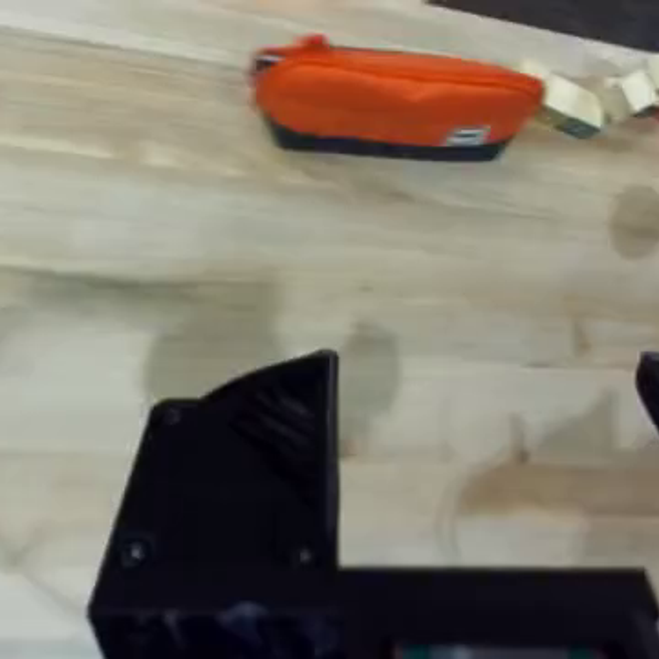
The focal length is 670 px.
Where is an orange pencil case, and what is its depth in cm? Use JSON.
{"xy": [390, 103], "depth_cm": 50.0}
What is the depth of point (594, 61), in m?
0.647
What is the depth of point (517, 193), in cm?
61.6
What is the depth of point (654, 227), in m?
0.653
